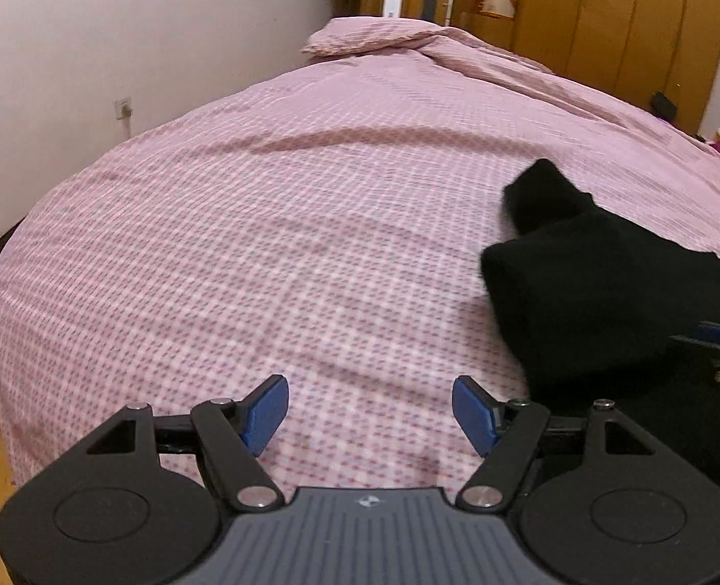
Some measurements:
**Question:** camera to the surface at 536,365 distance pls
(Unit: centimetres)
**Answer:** About 20.4 centimetres.

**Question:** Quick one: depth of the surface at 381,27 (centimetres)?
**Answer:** About 95.9 centimetres.

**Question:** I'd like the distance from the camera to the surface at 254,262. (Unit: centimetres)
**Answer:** About 26.1 centimetres.

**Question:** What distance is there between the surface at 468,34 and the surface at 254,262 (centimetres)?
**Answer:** About 121.0 centimetres.

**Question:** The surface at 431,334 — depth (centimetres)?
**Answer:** About 23.2 centimetres.

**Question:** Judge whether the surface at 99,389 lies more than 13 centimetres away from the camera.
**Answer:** Yes.

